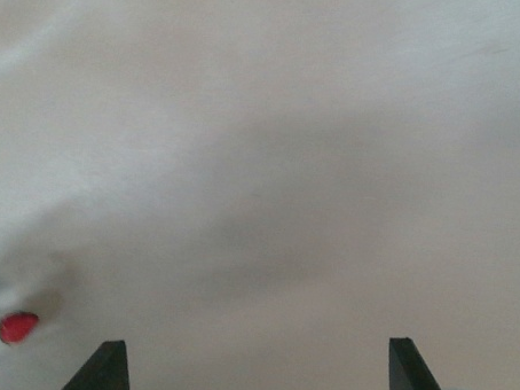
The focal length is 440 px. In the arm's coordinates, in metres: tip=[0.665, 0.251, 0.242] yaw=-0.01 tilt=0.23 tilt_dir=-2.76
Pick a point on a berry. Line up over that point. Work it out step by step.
Berry: at (18, 326)
Where the gripper would land: (331, 193)
Offset right in the picture ≈ -0.334 m
Offset up in the picture ≈ -0.155 m
Picture right, in the arm's axes = (cos(yaw), sin(yaw)) = (cos(-0.01), sin(-0.01)) = (1.000, -0.010)
Picture up, in the arm's axes = (-sin(yaw), cos(yaw)) = (0.010, 1.000)
Move = offset right · picture right + offset up · picture up = -0.334 · (1.000, -0.010) + (-0.155) · (0.010, 1.000) = (-0.336, -0.152) m
Target = tip + move = (0.665, 0.251) + (-0.336, -0.152) = (0.329, 0.099) m
Distance to move = √((-0.336)² + (-0.152)²) = 0.369 m
Already lined up (within 0.02 m)? 0.369 ≥ 0.02, so no
